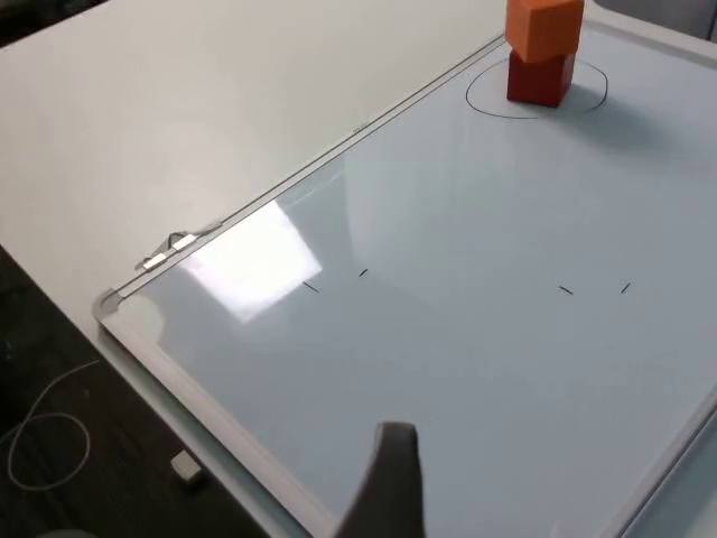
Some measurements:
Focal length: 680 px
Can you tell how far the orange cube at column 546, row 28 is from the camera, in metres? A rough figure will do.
About 0.59 m.
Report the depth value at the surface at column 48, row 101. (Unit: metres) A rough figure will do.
About 0.75 m.
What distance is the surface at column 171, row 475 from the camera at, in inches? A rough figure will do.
About 49 in.
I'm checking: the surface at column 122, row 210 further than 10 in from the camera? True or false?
True.
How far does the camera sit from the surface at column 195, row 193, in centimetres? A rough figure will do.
About 62 cm.
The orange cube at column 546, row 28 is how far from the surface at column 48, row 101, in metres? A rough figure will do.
About 0.52 m.
